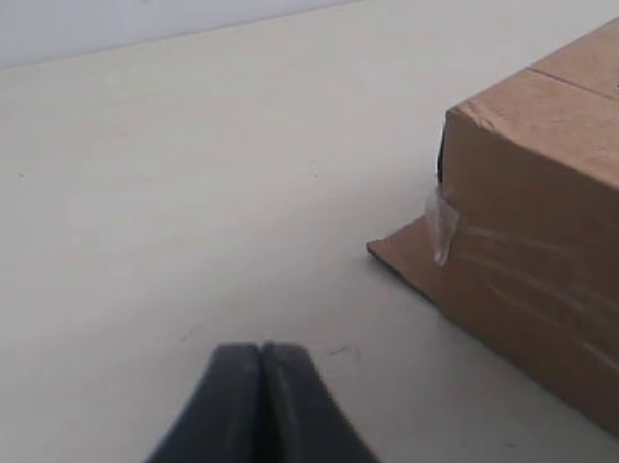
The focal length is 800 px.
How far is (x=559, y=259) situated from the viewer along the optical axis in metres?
0.294

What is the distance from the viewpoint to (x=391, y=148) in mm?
483

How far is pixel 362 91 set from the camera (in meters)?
0.542

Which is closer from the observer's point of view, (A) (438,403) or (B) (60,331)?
(A) (438,403)

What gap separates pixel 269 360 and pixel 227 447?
2.4 cm

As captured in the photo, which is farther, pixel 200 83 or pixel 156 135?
pixel 200 83

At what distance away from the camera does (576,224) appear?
28.0 cm

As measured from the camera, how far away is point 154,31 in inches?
25.34

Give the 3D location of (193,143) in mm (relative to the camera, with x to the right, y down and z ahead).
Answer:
(-75, -58, 513)

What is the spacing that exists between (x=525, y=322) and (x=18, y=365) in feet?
0.748

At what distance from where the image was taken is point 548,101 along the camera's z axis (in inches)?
12.06

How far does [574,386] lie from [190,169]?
26.2 cm

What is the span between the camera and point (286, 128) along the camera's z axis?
51.3 cm

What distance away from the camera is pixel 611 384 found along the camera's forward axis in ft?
0.987

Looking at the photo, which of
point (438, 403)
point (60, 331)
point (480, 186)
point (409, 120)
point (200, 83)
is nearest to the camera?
point (480, 186)

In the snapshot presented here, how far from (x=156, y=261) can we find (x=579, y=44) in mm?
231

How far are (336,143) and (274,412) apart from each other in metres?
0.407

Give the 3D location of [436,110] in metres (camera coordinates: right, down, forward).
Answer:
(0.081, -0.077, 0.511)

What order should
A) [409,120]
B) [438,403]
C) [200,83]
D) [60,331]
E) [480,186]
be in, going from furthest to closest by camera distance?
[200,83], [409,120], [60,331], [438,403], [480,186]

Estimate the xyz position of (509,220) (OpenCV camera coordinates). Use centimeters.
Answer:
(7.5, -0.4, 30.5)

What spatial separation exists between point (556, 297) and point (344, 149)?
210 mm

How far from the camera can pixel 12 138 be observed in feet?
1.785

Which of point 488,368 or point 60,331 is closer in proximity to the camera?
point 488,368
